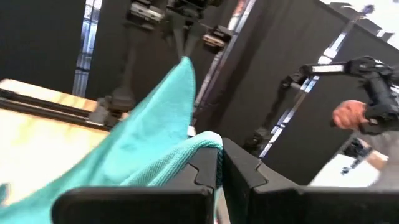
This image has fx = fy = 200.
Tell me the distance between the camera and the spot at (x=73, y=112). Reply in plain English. Around 0.76 m.
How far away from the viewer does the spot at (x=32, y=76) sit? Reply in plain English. 1.35 m.
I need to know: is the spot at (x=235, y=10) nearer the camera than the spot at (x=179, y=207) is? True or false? False.
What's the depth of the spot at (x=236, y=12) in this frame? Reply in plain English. The camera is 1.24 m from the spot at (x=236, y=12).
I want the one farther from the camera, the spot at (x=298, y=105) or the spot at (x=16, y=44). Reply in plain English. The spot at (x=298, y=105) is farther.
